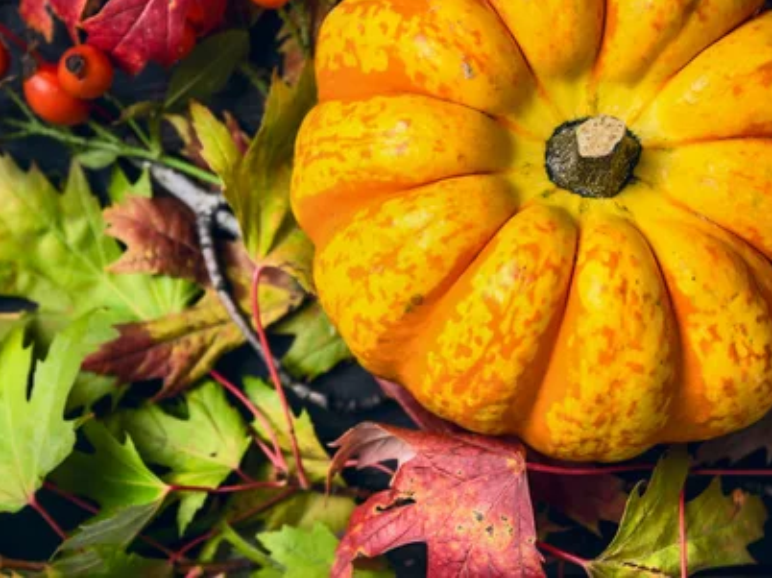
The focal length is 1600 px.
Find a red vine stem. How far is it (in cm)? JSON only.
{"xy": [275, 375], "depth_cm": 45.7}
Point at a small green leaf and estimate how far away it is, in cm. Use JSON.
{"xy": [27, 244], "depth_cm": 47.0}
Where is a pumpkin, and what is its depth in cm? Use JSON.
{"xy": [573, 175], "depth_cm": 40.1}
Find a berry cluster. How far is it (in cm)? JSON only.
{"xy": [37, 85], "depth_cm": 46.0}
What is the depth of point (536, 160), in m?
0.41
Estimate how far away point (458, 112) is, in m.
0.40
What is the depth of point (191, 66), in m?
0.47
